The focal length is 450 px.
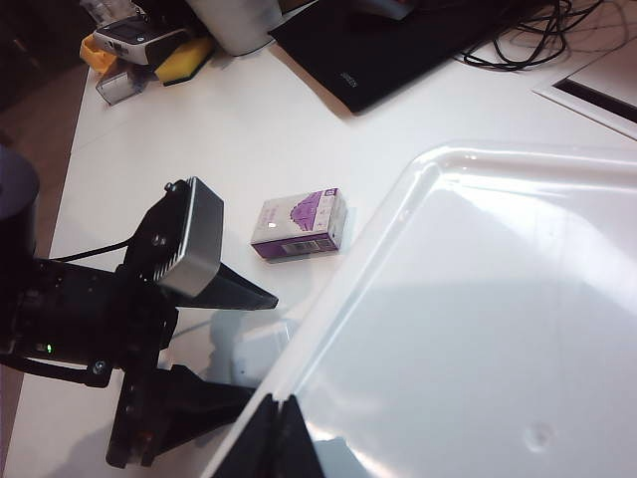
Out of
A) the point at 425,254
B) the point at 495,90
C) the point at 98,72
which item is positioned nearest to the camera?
the point at 425,254

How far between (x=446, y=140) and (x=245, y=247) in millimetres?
216

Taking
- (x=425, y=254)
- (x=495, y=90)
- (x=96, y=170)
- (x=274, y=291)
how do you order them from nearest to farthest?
(x=425, y=254) → (x=274, y=291) → (x=495, y=90) → (x=96, y=170)

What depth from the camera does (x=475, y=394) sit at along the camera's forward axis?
0.248 metres

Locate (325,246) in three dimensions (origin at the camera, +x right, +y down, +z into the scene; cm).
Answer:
(0.2, 0.8, 38.0)

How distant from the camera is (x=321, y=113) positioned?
555 millimetres

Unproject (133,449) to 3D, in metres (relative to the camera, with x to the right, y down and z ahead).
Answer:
(-0.099, 0.111, 0.237)

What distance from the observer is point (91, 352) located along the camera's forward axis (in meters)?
0.256

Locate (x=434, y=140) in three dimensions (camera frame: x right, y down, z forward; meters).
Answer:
(0.106, -0.092, 0.433)

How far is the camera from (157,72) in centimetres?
84.0

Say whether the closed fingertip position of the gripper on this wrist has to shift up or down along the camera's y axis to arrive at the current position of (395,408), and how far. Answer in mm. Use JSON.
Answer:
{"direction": "down", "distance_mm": 59}

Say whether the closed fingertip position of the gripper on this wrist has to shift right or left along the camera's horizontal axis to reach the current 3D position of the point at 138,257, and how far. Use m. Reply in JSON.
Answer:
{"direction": "left", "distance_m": 0.085}

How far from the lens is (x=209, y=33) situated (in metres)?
0.868

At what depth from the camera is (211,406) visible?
266 millimetres

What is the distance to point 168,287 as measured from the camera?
0.225 m

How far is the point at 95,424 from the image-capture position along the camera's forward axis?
0.357 meters

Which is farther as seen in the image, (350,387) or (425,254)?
(425,254)

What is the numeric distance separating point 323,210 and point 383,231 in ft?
0.200

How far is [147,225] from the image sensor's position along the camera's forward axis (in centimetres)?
24.5

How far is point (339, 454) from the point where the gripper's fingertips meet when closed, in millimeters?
182

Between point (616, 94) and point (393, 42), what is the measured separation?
0.265 metres

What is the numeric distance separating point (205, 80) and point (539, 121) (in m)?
0.587

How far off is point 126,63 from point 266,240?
772 mm

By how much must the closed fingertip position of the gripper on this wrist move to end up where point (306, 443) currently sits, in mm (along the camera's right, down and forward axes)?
(6, 0, -14)

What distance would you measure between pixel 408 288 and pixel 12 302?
0.767 ft

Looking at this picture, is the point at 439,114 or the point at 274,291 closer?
the point at 274,291

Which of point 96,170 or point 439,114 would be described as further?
point 96,170
